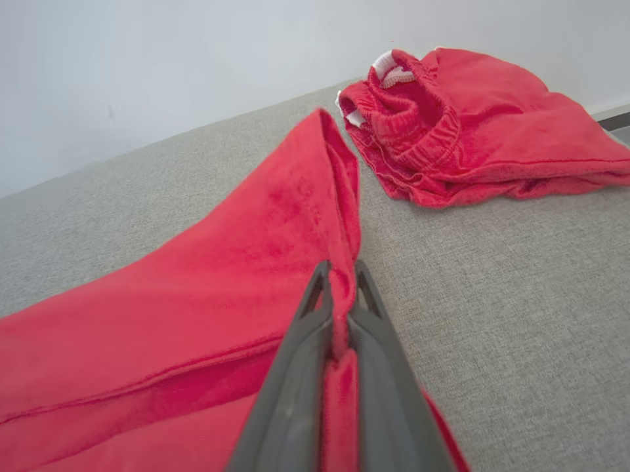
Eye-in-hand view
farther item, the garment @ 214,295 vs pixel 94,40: pixel 94,40
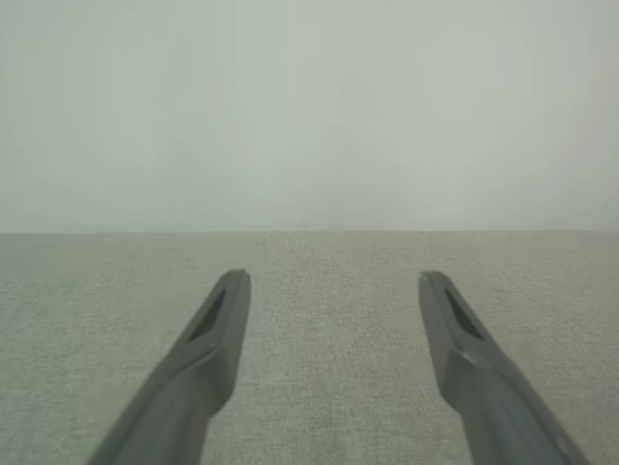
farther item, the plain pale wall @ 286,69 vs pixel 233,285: plain pale wall @ 286,69
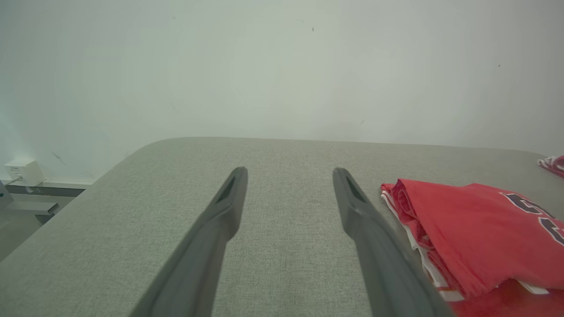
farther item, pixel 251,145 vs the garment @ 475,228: pixel 251,145
